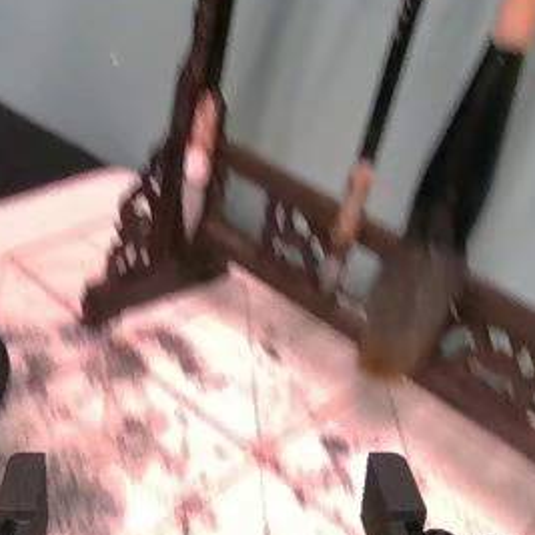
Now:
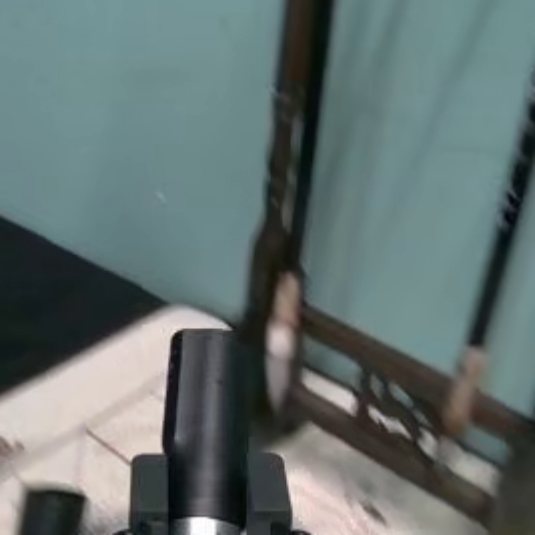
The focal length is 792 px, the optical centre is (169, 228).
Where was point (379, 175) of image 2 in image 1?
[319, 38]
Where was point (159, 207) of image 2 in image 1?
[112, 71]
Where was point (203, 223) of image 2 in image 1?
[152, 88]
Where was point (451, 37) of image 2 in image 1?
out of view
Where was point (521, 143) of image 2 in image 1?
out of view
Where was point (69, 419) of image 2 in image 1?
out of view
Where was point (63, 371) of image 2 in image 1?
out of view
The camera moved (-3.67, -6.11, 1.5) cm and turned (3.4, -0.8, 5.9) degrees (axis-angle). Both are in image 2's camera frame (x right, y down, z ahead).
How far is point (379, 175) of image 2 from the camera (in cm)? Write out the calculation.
Same point in image 1: (319, 38)
Lens distortion: small
Without the rotation = (319, 38) rotated by (-3.4, 0.8, -5.9) degrees = (311, 72)
Disparity in y = 72 - 175 = -103 px
Pixels from centre = 72 - 228 = -156 px
Depth = (focal length · move down - pixels from centre · move ahead) / disparity = (792 · (-6.11) - (-156) · 1.5) / (-103) = (-4839.12 - (-234)) / (-103) = -4605.12 / (-103) = 44.7 cm
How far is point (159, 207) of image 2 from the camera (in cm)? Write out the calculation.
Same point in image 1: (112, 71)
Lens distortion: small
Without the rotation = (112, 71) rotated by (-3.4, 0.8, -5.9) degrees = (110, 125)
Disparity in y = 125 - 207 = -82 px
Pixels from centre = 125 - 228 = -103 px
Depth = (focal length · move down - pixels from centre · move ahead) / disparity = (792 · (-6.11) - (-103) · 1.5) / (-82) = (-4839.12 - (-154.5)) / (-82) = -4684.62 / (-82) = 57.1 cm
